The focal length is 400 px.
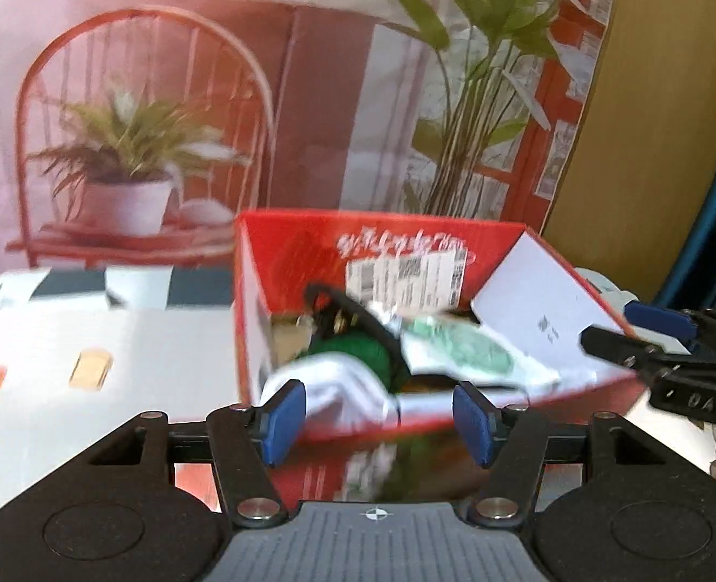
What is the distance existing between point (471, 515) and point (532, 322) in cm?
34.3

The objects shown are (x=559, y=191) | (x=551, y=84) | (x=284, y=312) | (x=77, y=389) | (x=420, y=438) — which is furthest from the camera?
(x=559, y=191)

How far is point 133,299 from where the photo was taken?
0.40m

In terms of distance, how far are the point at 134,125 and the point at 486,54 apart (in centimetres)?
49.4

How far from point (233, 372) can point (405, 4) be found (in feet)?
1.58

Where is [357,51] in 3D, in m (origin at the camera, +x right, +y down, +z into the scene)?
(-0.004, -0.309, 0.452)

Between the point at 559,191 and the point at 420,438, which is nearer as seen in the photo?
the point at 420,438

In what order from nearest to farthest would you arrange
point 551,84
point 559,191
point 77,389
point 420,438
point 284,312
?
point 420,438 < point 77,389 < point 284,312 < point 551,84 < point 559,191

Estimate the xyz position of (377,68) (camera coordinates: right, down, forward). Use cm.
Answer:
(2.3, -29.4, 47.2)

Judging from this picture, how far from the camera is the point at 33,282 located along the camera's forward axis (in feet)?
1.25

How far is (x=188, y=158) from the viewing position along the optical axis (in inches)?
19.41

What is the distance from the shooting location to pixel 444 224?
375mm

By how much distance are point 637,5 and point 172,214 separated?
821 millimetres

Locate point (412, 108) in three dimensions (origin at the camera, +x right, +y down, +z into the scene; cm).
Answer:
(7.3, -25.4, 51.5)

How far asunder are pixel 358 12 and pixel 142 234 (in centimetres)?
43.6

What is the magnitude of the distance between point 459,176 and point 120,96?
0.51m

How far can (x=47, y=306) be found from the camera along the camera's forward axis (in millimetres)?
356

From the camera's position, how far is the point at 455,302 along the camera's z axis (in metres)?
0.44

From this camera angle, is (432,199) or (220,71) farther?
(432,199)

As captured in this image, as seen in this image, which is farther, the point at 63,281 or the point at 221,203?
the point at 221,203

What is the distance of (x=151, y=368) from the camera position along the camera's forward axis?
325mm

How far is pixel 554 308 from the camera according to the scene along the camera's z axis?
0.34 metres

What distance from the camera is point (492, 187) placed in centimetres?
61.7
